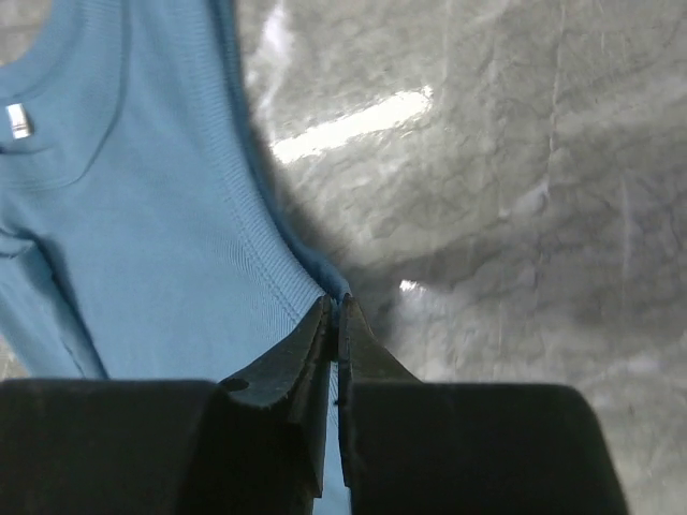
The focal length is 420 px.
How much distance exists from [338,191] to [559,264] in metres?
0.081

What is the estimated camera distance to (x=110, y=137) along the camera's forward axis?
19.2 centimetres

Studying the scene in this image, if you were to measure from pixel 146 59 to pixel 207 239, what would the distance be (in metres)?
0.078

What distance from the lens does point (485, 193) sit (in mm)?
139

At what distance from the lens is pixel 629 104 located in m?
0.115

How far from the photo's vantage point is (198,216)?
18.9 centimetres

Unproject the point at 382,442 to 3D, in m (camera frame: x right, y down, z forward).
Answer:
(0.002, 0.014, 0.031)

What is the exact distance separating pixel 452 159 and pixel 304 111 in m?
0.057

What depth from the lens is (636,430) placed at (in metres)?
0.146

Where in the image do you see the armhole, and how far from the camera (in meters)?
[327,281], 0.171 meters

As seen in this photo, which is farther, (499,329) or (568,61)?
(499,329)

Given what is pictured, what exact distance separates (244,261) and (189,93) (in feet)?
0.236

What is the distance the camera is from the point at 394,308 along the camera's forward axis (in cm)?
16.8

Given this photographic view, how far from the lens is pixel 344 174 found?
0.157 m

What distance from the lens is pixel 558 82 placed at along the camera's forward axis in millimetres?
120

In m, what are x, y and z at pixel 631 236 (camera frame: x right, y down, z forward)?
(0.085, -0.006, 0.126)

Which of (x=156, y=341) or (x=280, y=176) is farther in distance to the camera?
(x=156, y=341)

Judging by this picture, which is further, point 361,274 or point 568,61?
point 361,274
